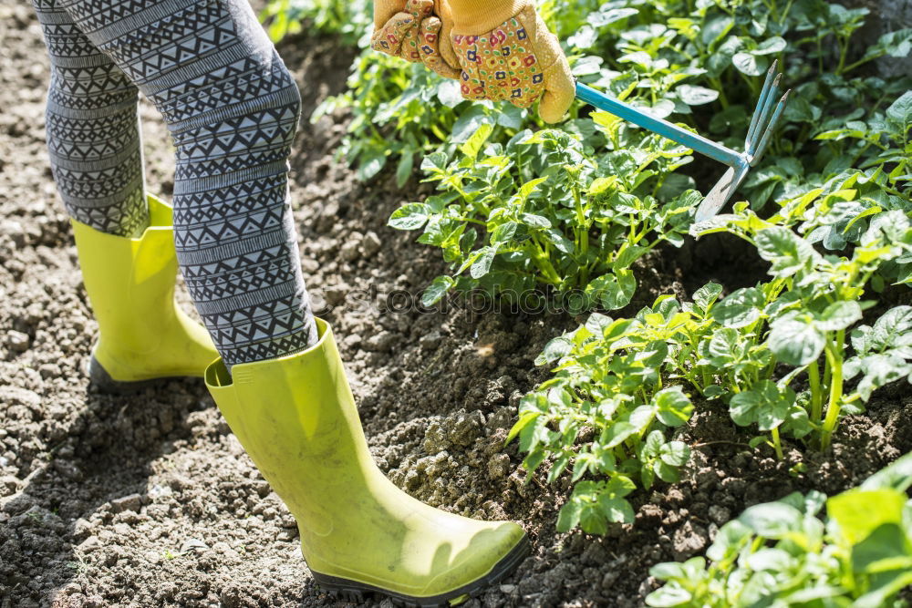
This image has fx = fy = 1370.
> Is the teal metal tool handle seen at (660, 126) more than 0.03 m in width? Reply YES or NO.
NO
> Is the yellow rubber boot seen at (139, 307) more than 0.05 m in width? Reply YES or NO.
YES
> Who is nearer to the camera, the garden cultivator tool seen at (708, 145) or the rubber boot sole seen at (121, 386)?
The garden cultivator tool.
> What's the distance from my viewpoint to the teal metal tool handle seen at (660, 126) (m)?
1.81 m from the camera.
